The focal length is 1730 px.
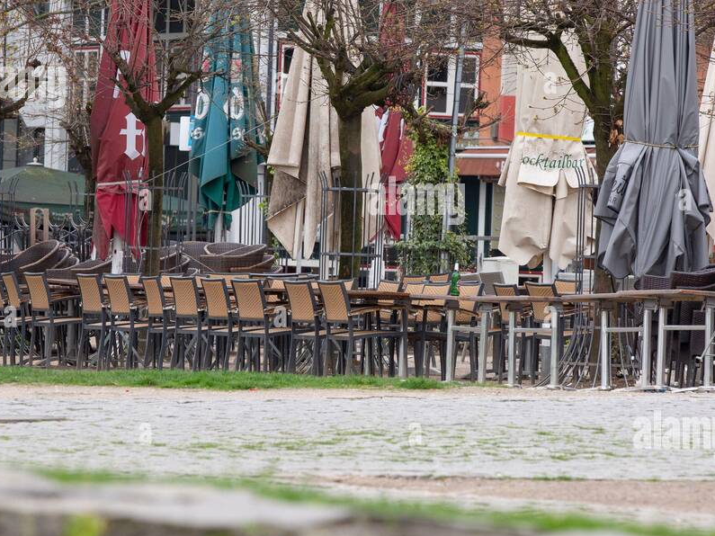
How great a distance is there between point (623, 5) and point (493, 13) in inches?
53.9

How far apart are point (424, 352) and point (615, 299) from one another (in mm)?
3344

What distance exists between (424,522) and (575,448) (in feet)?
17.7

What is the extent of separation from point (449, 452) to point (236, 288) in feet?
28.5

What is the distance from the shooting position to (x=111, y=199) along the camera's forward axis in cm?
2211

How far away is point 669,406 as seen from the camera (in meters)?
12.0

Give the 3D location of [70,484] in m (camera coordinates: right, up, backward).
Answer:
(-0.70, -0.53, -4.24)

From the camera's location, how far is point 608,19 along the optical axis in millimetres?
17621

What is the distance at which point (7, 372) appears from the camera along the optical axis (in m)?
15.1

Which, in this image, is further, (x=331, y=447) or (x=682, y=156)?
(x=682, y=156)

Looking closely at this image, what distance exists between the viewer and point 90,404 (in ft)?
38.6

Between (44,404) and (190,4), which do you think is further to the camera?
(190,4)

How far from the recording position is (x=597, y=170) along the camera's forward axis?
751 inches

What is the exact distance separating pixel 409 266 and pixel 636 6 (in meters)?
14.3

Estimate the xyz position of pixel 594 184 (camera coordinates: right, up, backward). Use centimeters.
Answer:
(258, 90, -1865)

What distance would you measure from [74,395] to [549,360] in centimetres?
513

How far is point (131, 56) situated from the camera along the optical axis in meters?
20.9

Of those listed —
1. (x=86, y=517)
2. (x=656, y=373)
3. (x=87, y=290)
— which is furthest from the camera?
(x=87, y=290)

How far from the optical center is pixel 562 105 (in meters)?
19.0

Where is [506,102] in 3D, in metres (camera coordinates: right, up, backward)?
(3.52, 3.92, -40.60)

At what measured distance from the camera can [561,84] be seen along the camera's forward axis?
759 inches

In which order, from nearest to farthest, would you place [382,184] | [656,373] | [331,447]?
[331,447] < [656,373] < [382,184]

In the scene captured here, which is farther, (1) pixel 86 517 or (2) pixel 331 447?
(2) pixel 331 447
